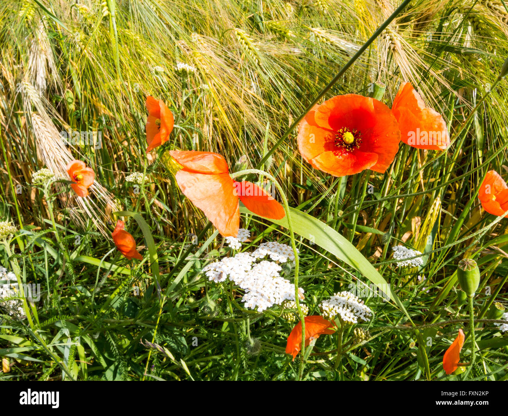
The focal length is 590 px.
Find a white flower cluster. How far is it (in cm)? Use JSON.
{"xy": [253, 280], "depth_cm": 38.6}
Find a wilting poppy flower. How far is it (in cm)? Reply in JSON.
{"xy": [221, 191], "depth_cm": 32.3}
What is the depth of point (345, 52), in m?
0.51
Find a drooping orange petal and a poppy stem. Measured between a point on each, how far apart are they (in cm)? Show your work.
Drooping orange petal: at (213, 199), depth ≈ 31.8 cm
Poppy stem: at (294, 253), depth ≈ 31.1 cm
Gap across the image ≈ 5.2 cm
Depth gap = 31.8 - 31.1 = 0.7 cm
Distance = √(gap across the image² + depth gap²) = √(5.2² + 0.7²) = 5.2 cm
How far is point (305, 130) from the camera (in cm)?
38.4
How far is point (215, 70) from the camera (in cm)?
51.1
